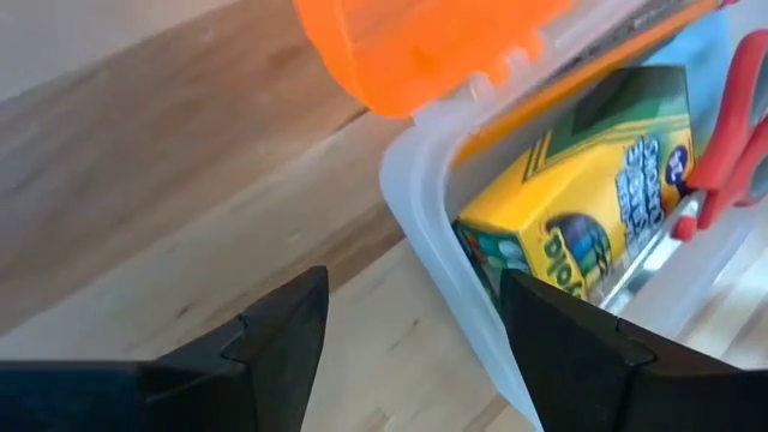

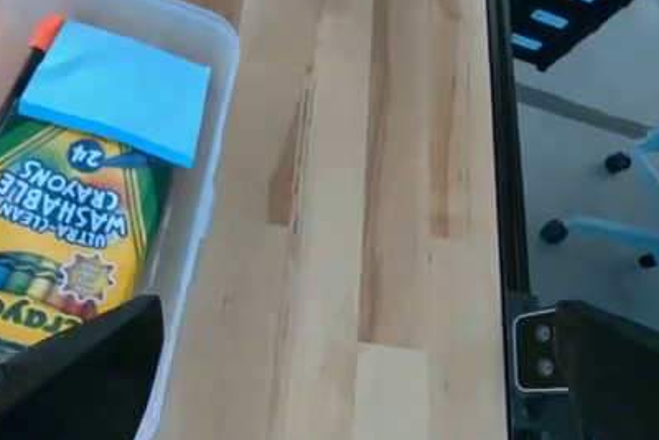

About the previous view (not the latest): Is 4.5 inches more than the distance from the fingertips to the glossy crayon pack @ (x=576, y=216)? yes
